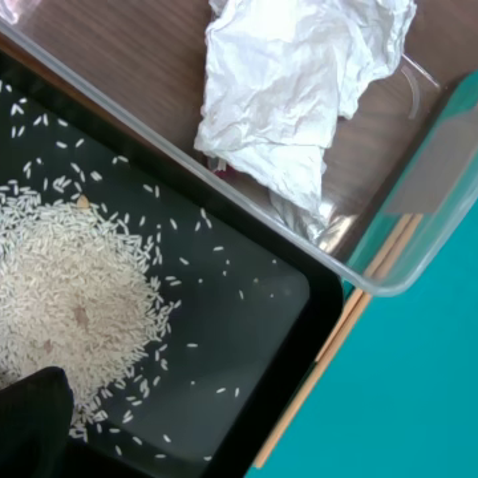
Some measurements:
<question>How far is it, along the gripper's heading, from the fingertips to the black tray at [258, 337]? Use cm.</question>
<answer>16.1</answer>
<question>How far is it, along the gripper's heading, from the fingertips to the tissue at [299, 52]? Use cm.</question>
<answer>20.4</answer>
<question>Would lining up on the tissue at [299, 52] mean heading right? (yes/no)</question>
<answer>Yes.</answer>
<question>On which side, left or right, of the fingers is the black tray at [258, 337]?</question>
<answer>left</answer>
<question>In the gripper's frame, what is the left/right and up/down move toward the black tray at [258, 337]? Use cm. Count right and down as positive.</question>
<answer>(-1.5, 11.5)</answer>
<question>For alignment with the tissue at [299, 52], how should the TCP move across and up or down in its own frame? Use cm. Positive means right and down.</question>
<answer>(1.1, -6.0)</answer>
